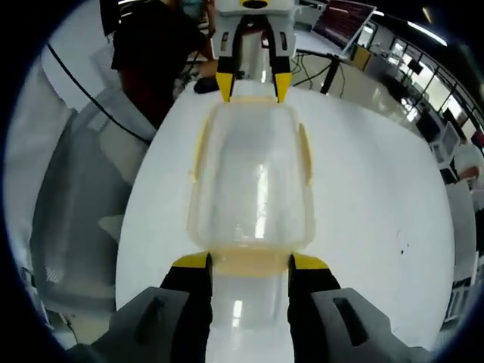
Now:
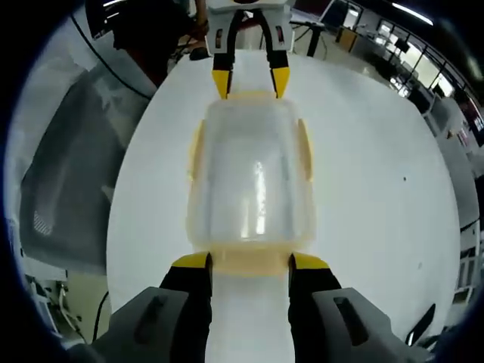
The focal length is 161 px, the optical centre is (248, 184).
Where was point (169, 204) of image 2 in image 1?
hidden
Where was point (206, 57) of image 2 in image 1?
[212, 90]
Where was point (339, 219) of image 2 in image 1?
hidden
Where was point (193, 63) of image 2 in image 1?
[198, 95]
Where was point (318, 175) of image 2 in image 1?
hidden
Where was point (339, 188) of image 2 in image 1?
hidden
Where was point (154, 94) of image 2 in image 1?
[153, 137]
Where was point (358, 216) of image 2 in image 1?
hidden
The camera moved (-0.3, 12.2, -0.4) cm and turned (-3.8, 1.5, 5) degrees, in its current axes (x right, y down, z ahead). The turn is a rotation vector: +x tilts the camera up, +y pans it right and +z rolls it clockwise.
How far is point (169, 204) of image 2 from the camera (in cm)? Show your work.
Same point in image 1: hidden, so can't triangulate
Depth ≈ 20.1 cm
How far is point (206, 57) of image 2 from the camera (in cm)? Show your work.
Same point in image 1: (212, 90)
Lens distortion: too large to triangulate
Depth ≈ 37.5 cm
